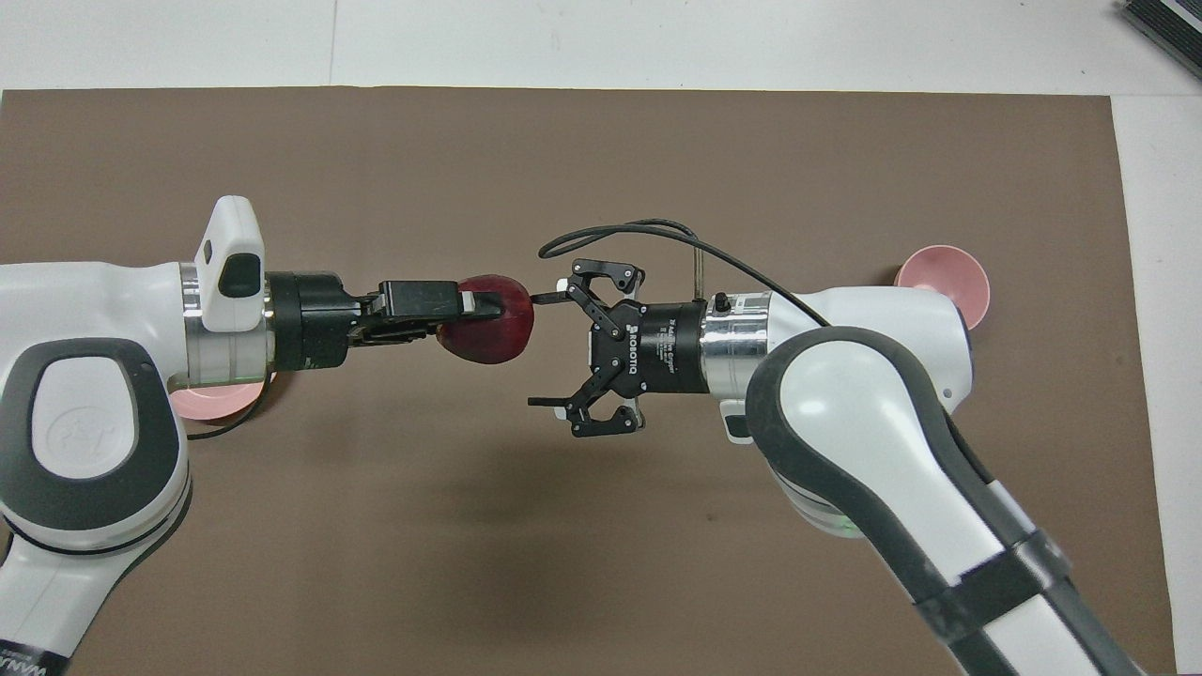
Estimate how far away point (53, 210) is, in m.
0.90
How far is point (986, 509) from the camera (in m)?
0.31
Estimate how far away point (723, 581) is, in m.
0.84
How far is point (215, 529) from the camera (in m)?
0.83
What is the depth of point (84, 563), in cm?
43.1
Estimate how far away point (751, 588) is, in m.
0.84
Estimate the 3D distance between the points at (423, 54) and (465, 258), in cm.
31.3
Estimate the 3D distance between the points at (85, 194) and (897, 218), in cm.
113.6
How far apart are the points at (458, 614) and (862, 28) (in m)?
1.01
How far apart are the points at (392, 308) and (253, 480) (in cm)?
53.5
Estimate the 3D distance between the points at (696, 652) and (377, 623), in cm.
41.0
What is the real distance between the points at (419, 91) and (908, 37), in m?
0.73
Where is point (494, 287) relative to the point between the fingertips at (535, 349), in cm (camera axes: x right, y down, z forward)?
-3.2, -5.4, -3.7
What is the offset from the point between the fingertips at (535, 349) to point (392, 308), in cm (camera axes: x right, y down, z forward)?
-9.0, -3.2, -12.8
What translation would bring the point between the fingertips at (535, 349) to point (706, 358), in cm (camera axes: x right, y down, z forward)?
14.2, 0.5, -9.2
